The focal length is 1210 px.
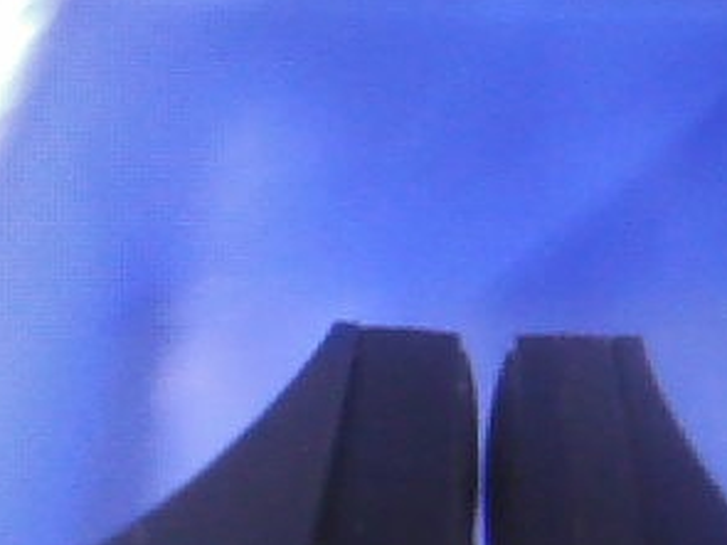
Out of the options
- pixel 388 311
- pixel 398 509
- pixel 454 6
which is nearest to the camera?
pixel 398 509

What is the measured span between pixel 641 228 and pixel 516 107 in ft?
0.294

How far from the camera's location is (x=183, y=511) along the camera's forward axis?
8.7 centimetres

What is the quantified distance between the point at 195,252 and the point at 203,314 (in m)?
0.029

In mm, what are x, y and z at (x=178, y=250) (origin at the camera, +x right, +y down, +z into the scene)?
(-84, -11, 566)

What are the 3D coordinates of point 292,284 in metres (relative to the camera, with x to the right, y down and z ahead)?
(-0.034, 0.005, 0.582)

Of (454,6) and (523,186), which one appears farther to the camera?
(523,186)

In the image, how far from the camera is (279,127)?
539 mm

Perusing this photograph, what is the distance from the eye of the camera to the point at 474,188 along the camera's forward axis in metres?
0.556

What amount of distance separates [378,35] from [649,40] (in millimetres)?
119

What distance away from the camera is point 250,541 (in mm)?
83

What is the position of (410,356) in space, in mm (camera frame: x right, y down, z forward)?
(4, 7, 109)

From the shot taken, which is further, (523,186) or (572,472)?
(523,186)

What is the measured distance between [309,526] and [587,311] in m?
0.513

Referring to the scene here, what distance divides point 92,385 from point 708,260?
0.946 feet

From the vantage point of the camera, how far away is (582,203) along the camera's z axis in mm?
559

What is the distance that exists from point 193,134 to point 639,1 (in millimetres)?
203

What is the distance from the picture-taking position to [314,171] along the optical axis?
0.551 m

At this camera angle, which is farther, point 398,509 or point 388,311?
point 388,311

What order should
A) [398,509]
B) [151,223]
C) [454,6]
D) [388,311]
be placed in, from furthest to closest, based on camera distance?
[388,311] > [151,223] > [454,6] > [398,509]

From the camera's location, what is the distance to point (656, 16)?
51.1 cm

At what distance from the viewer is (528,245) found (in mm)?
578

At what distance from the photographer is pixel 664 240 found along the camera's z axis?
0.575m
